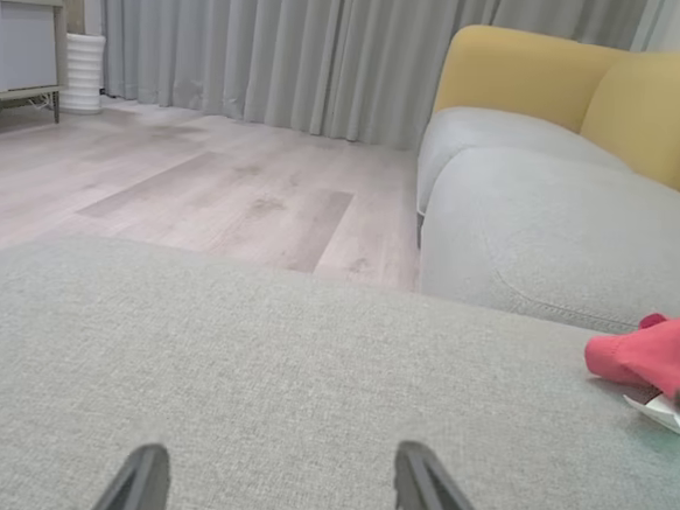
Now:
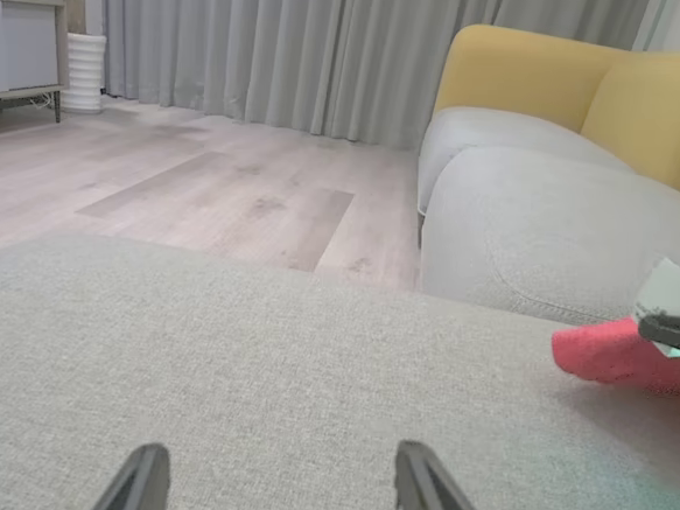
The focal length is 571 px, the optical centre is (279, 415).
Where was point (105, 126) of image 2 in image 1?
[104, 127]
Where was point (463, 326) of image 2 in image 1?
[464, 327]
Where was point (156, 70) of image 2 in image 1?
[155, 70]
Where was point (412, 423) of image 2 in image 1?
[414, 424]
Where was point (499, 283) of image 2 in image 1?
[499, 283]
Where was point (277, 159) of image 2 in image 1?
[276, 159]
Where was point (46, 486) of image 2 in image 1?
[50, 487]
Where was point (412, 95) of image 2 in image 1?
[411, 95]
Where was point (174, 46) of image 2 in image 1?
[173, 46]
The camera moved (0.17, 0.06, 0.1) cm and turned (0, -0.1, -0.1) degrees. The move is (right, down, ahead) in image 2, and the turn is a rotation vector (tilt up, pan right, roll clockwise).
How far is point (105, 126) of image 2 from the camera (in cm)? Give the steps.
Match in image 1: (104, 127)
Lens distortion: small
Corrected for the turn = (104, 127) rotated by (0, 0.1, 0.1) degrees = (106, 127)
Shift in x = 106 − 105 = 1 px, too small to triangulate
Depth ≈ 272.1 cm
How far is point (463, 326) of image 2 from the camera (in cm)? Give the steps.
Match in image 1: (464, 327)
Lens distortion: small
Corrected for the turn = (464, 327) rotated by (0, 0.1, 0.1) degrees = (465, 327)
Shift in x = 465 − 463 = 2 px, too small to triangulate
Depth ≈ 39.2 cm
